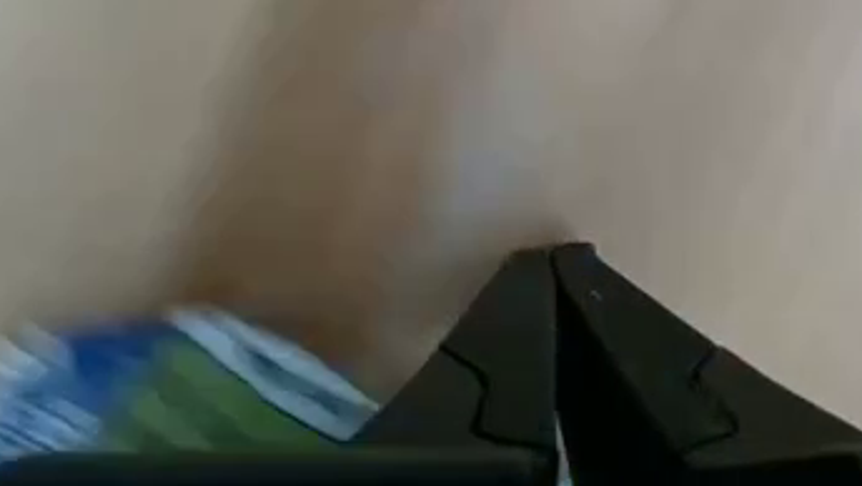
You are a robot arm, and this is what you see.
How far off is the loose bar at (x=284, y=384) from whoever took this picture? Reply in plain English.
By my estimate, the loose bar at (x=284, y=384) is 4 inches from the camera.
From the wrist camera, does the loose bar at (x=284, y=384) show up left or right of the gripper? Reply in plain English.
The loose bar at (x=284, y=384) lies to the gripper's left.
